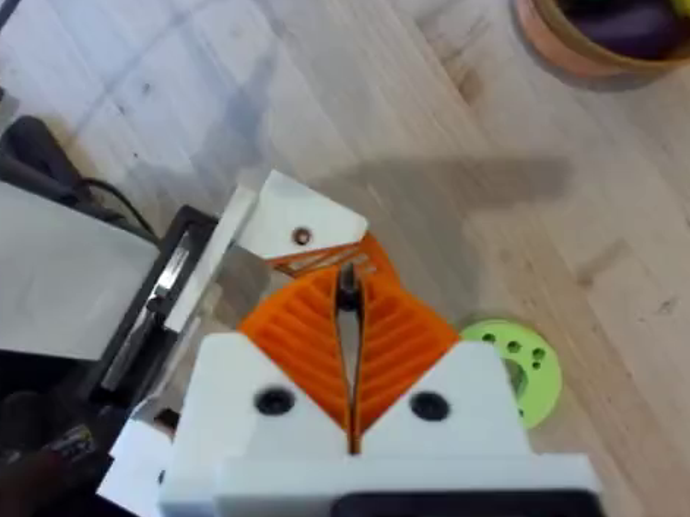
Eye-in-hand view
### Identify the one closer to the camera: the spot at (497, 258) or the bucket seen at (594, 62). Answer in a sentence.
The spot at (497, 258) and the bucket seen at (594, 62) differ in depth, and the closer of them is the bucket seen at (594, 62).

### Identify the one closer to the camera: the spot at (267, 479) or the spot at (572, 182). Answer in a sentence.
The spot at (267, 479) and the spot at (572, 182) differ in depth, and the closer of them is the spot at (267, 479).

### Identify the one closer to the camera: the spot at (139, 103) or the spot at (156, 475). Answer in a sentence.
The spot at (139, 103) and the spot at (156, 475) differ in depth, and the closer of them is the spot at (156, 475).

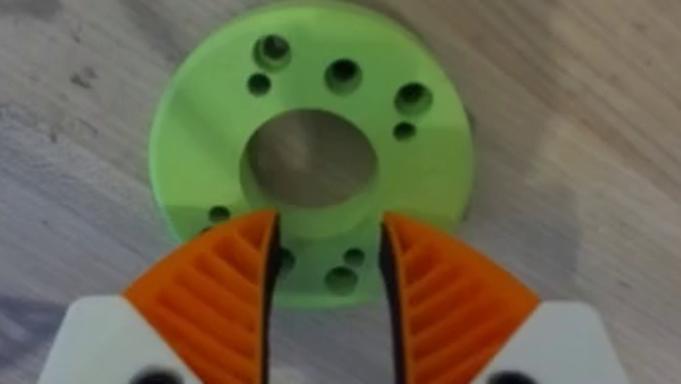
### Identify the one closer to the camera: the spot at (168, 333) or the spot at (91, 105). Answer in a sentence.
The spot at (168, 333) and the spot at (91, 105) differ in depth, and the closer of them is the spot at (168, 333).

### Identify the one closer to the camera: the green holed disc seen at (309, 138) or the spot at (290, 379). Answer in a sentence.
The green holed disc seen at (309, 138) and the spot at (290, 379) differ in depth, and the closer of them is the green holed disc seen at (309, 138).

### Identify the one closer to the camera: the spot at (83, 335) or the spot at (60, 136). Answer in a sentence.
The spot at (83, 335) and the spot at (60, 136) differ in depth, and the closer of them is the spot at (83, 335).

